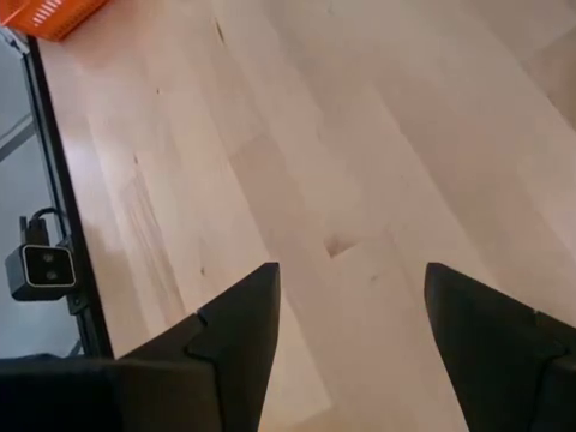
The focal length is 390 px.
Estimate the camera's range to the spot at pixel [94, 136].
=> Relative to the camera, the spot at pixel [94, 136] sits at a depth of 0.454 m.
Camera distance of the spot at pixel [268, 94]?
=> The distance between the lens and the spot at pixel [268, 94] is 0.357 m.
distance the spot at pixel [268, 94] and the spot at pixel [94, 136]
=> The distance from the spot at pixel [268, 94] to the spot at pixel [94, 136] is 0.222 m.
I'm trying to figure out how much farther back the spot at pixel [239, 209] is than the spot at pixel [447, 389]. Any idea?
=> Behind the spot at pixel [447, 389], at a greater camera distance, sits the spot at pixel [239, 209], by 0.101 m.
Looking at this photo, what's the depth of the spot at pixel [468, 201]?
=> The picture puts the spot at pixel [468, 201] at a depth of 0.263 m.
Tell me how far into the scene the spot at pixel [463, 258] sits, measured from the camera.
=> The spot at pixel [463, 258] has a depth from the camera of 0.257 m.
what depth is the spot at pixel [313, 343] at
=> The camera sees the spot at pixel [313, 343] at a depth of 0.295 m.
